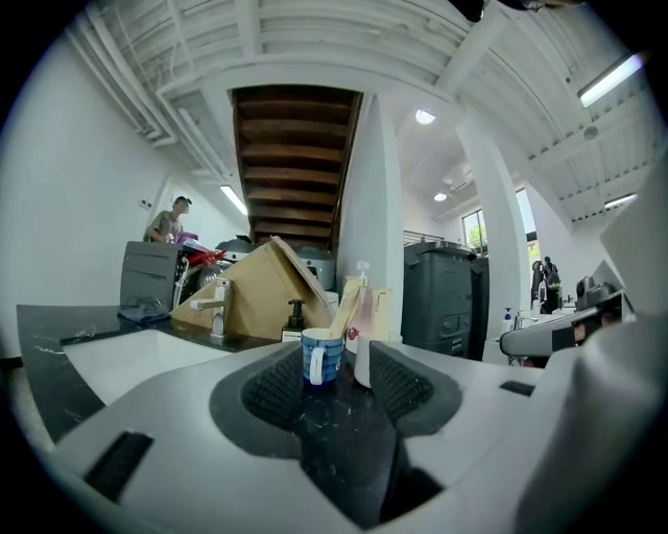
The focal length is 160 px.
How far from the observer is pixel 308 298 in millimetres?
473

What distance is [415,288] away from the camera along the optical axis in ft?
2.85

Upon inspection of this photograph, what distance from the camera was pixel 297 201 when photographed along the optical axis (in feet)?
6.28

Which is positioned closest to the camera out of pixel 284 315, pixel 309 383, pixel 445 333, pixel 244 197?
pixel 309 383

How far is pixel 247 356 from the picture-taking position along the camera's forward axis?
7.1 cm

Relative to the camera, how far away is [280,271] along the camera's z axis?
17.25 inches

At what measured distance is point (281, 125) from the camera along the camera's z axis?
4.063 feet

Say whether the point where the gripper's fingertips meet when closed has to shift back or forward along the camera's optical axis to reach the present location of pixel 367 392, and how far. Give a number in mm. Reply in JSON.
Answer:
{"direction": "forward", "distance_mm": 110}

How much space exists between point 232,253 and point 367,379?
1452 mm

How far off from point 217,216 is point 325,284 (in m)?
2.93

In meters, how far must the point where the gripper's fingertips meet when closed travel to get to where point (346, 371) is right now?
0.25

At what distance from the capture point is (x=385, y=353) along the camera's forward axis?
78 millimetres

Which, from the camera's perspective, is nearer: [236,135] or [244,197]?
[236,135]

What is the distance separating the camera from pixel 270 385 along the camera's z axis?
0.06 metres

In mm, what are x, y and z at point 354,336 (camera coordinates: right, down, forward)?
(49, 195, 404)

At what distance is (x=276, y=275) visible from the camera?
0.44 metres

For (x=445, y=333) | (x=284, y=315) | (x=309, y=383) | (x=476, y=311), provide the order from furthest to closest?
(x=476, y=311) → (x=445, y=333) → (x=284, y=315) → (x=309, y=383)

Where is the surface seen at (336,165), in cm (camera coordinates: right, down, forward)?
(0.4, -113.8, 161.7)

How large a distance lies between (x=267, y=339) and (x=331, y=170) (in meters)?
1.87

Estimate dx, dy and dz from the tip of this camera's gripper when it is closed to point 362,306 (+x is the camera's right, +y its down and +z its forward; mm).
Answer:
(65, 60, 313)

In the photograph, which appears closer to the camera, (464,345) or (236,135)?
(464,345)

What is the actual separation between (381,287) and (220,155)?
8.726 ft

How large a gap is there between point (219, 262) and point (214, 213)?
2.88 meters

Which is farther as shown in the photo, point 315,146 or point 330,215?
point 330,215

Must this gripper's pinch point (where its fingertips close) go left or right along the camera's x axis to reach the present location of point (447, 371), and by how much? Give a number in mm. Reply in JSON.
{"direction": "right", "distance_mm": 32}

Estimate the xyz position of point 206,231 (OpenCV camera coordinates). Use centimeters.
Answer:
(-250.0, -65.5, 248.5)

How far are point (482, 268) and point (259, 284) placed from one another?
154.2 centimetres
